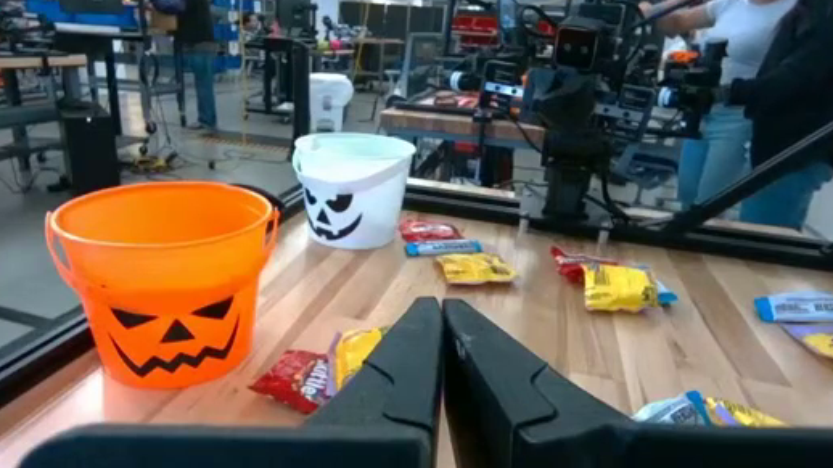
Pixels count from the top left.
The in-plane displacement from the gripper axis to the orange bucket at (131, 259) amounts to 17.2 centimetres left and 6.6 centimetres down.
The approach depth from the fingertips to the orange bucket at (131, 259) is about 19.2 centimetres.
